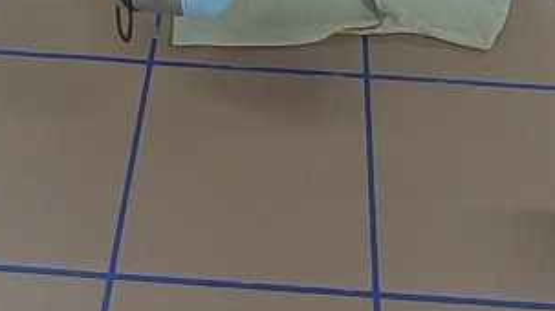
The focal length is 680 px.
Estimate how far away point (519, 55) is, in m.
1.267
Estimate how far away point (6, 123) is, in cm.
118.2
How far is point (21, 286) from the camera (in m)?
1.012
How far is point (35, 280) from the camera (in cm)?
101.6
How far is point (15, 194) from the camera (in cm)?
110.0
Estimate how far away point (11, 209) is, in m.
1.086
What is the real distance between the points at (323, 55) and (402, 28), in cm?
16.1
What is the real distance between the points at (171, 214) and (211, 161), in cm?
11.2
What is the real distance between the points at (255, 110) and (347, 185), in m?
0.208
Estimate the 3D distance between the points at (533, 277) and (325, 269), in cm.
31.6
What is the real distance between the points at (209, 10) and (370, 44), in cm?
49.9
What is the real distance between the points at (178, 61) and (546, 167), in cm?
66.5
